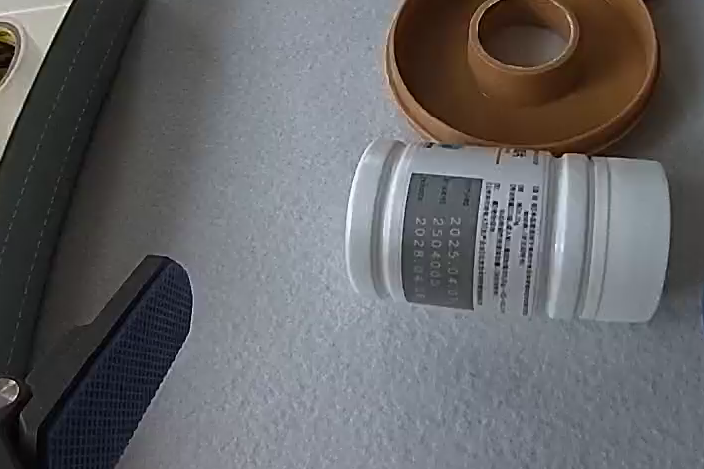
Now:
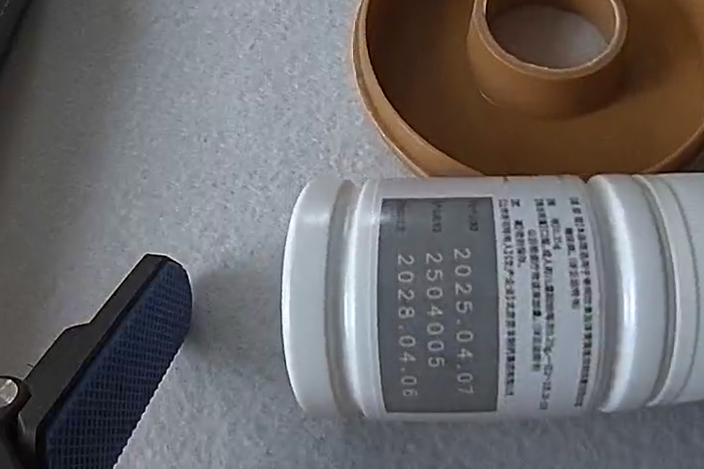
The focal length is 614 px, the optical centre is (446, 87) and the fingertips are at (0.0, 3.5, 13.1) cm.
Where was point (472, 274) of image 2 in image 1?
[460, 235]
